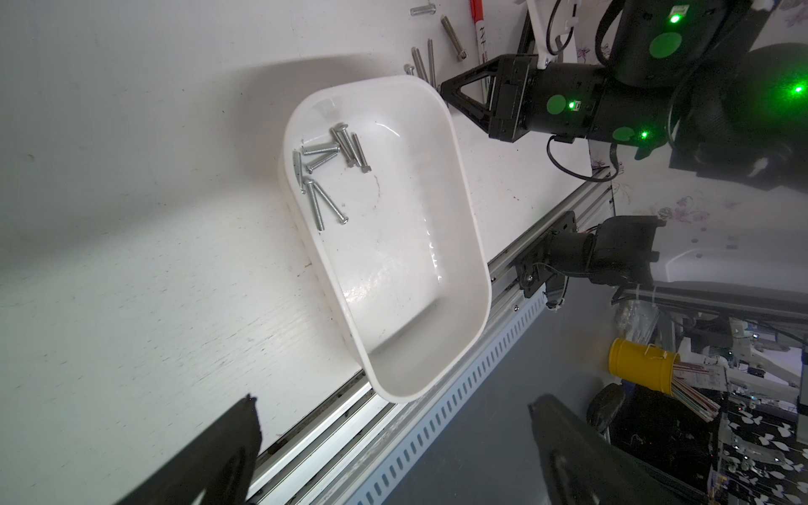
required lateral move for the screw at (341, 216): Left.
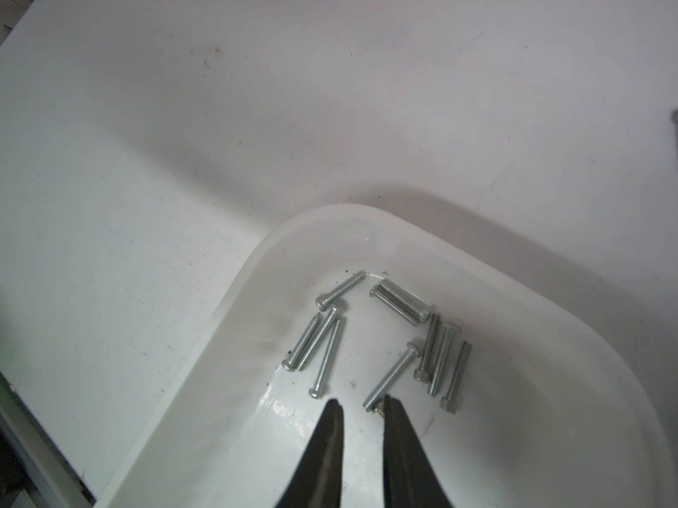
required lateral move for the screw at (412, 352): Right.
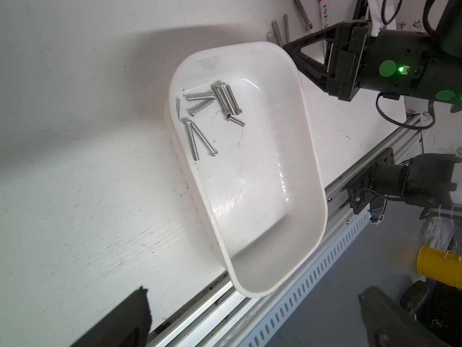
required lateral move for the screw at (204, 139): Left.
